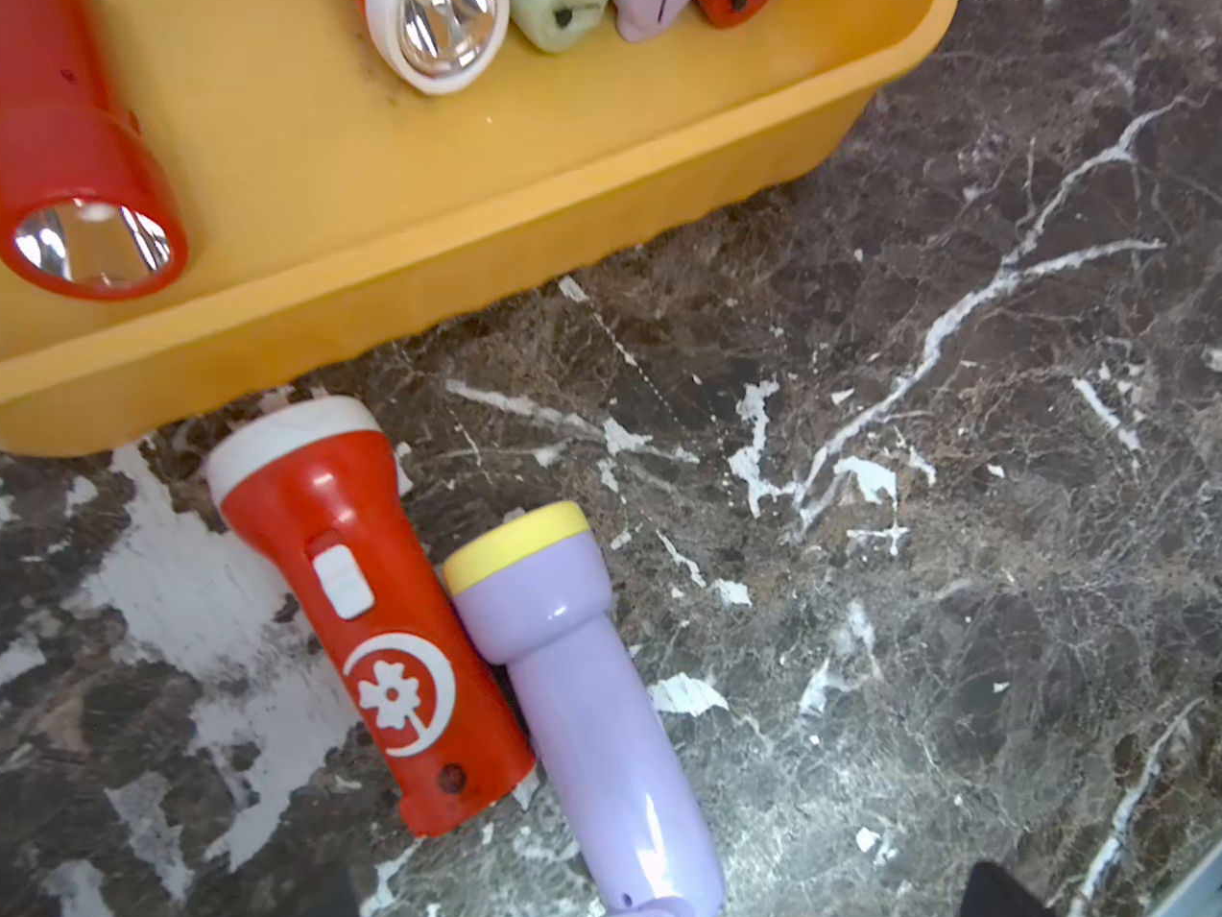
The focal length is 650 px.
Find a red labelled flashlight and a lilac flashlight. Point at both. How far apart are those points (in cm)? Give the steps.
Red labelled flashlight: at (302, 472), depth ≈ 17.0 cm
Lilac flashlight: at (526, 581), depth ≈ 17.7 cm
Offset across the image ≈ 6.4 cm
Depth offset = 17.7 − 17.0 = 0.7 cm
Distance = √(offset across the image² + depth offset²) = √(6.4² + 0.7²) = 6.4 cm
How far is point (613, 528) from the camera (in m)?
0.23
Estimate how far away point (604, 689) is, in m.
0.19
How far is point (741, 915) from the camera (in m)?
0.21
